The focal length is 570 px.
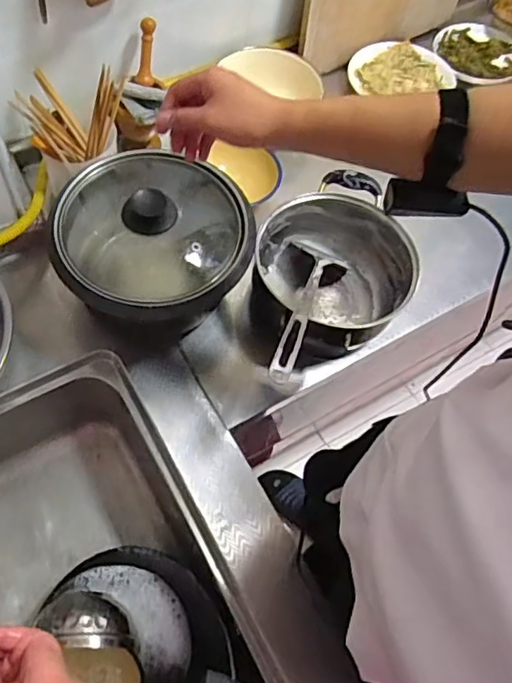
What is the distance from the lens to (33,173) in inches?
36.47

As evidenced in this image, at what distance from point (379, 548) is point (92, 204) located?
585mm

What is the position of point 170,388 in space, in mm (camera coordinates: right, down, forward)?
(-131, 62, 811)

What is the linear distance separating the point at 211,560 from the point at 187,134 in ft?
1.702

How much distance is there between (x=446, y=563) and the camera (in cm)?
40.5

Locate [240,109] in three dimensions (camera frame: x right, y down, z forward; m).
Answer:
(-0.017, -0.209, 0.489)

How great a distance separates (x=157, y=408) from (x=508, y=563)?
20.23 inches

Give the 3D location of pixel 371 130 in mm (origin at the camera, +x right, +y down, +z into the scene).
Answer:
(93, -184, 491)

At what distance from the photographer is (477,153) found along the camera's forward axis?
1.557ft

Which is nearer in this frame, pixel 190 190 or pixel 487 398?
pixel 487 398

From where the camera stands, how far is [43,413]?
2.821 ft

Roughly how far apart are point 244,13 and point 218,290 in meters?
0.548

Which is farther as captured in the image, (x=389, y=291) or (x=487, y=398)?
(x=389, y=291)

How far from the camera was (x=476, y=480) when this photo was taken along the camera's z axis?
0.422m

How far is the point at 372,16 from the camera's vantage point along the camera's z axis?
1030 millimetres

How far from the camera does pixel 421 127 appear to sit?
48.3 centimetres

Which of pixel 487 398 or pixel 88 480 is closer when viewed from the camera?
pixel 487 398

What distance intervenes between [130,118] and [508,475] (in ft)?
2.408

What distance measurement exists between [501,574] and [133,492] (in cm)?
66.1

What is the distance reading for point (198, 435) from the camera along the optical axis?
0.787m

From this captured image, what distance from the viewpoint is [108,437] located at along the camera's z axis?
936mm
